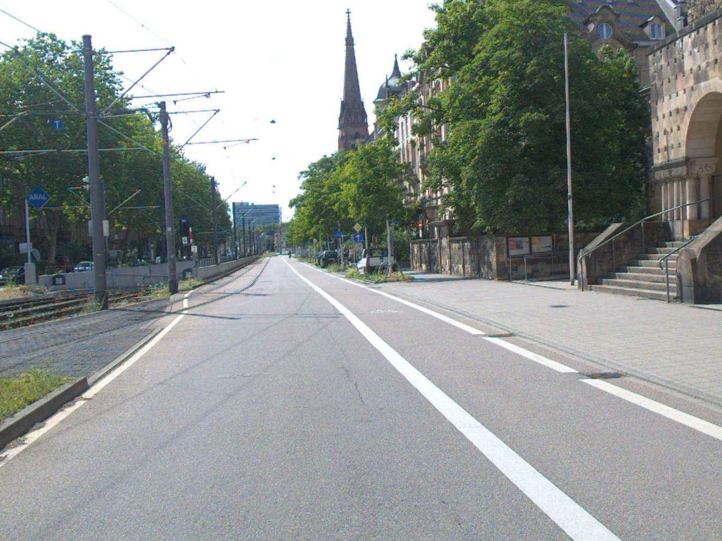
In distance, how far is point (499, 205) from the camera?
3291cm

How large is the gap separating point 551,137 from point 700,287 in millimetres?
19170

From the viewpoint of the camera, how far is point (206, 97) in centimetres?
2529

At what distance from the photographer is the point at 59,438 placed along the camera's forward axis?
25.1 feet

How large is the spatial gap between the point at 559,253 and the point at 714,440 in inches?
970

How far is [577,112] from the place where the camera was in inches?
1244

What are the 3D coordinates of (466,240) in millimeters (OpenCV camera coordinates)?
(4791, -1282, 39225)

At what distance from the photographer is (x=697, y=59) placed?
22808 millimetres

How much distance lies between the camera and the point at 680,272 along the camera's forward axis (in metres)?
19.1

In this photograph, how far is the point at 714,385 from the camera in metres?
9.18

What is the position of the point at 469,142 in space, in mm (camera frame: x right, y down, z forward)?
(4226, -4761, 33458)

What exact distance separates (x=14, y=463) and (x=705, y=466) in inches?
203

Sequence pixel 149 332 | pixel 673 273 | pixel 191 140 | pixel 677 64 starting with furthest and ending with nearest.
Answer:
pixel 191 140 > pixel 677 64 > pixel 673 273 > pixel 149 332

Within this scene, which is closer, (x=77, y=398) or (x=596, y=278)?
(x=77, y=398)

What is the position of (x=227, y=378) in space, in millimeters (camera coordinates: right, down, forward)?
(-1643, 1275, 10944)

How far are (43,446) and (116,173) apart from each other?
3017 inches

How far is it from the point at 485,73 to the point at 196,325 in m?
21.7

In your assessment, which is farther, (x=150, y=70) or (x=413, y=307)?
(x=150, y=70)

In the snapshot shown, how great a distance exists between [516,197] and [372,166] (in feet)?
27.2

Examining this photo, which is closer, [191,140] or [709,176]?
[709,176]

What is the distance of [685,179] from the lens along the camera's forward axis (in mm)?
24290

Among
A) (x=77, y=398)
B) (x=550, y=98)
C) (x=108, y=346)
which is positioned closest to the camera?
(x=77, y=398)

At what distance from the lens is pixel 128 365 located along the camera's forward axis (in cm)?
1252
